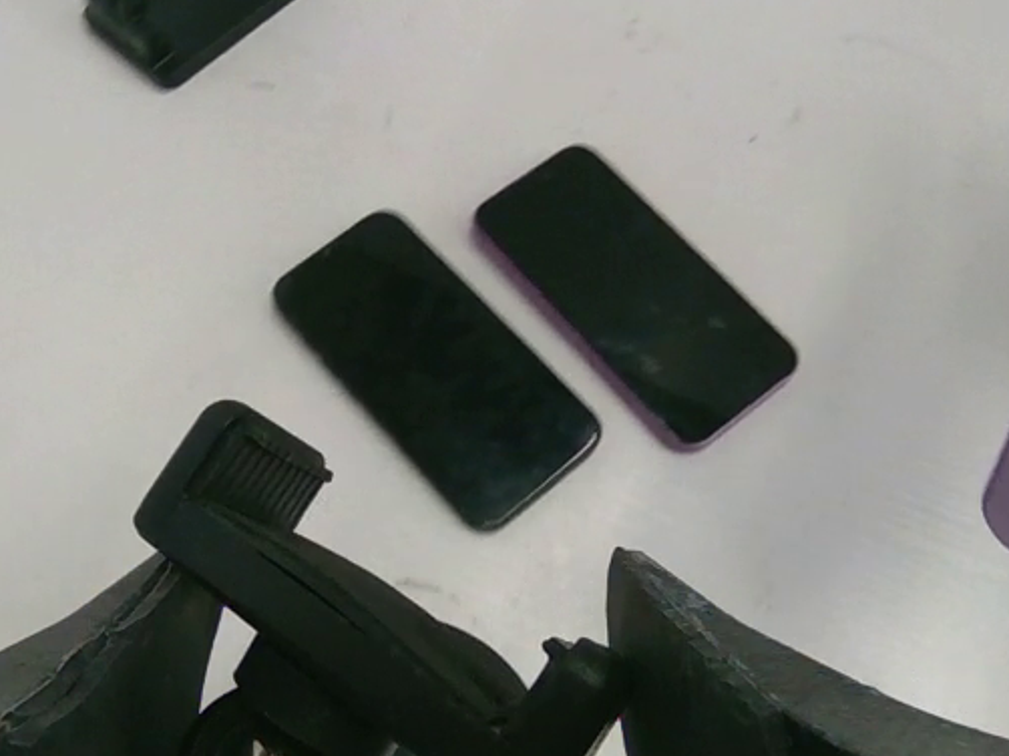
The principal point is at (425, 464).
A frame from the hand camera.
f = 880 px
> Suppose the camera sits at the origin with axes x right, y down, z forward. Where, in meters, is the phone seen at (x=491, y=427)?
[0.028, -0.016, 0.361]
